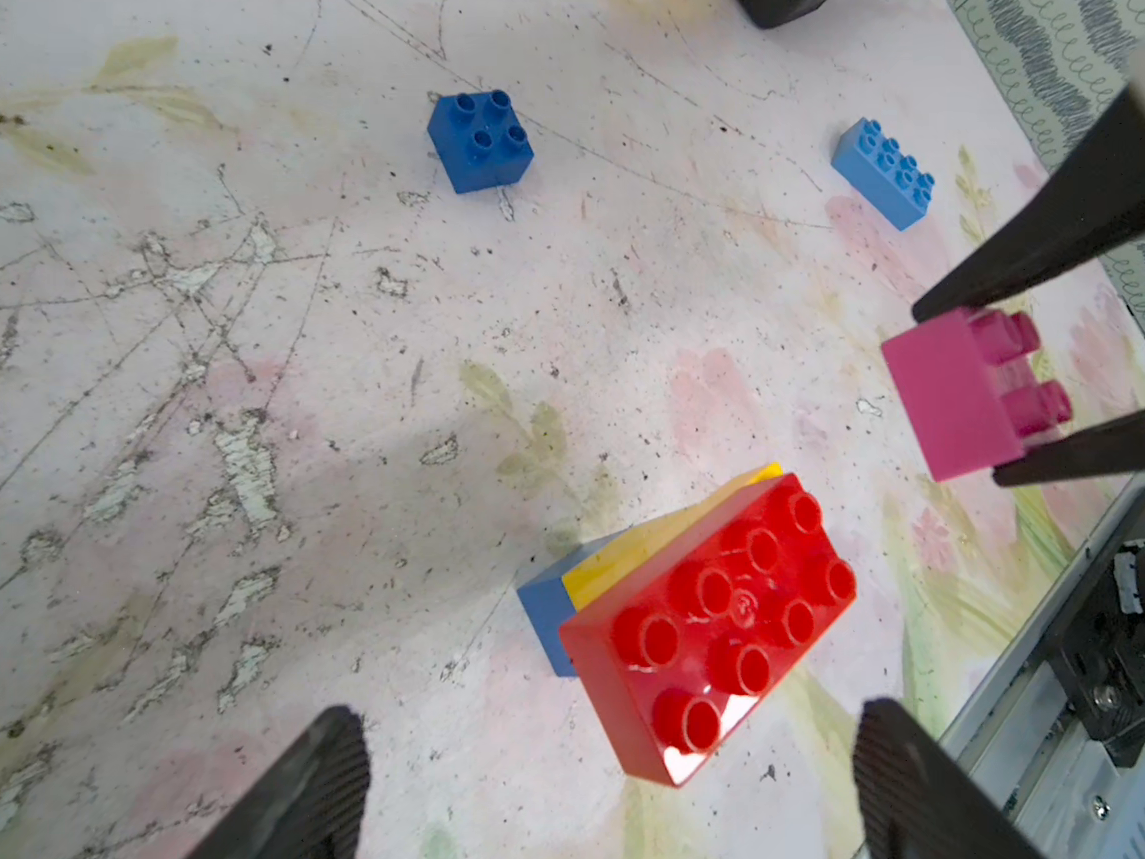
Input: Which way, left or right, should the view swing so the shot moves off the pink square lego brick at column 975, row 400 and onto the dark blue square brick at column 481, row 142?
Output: left
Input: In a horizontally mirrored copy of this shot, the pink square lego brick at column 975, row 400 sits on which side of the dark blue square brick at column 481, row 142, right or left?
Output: left
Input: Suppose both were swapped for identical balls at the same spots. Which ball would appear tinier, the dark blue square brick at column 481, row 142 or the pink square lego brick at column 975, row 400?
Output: the dark blue square brick
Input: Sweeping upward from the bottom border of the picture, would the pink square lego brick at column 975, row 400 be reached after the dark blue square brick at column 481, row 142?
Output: no
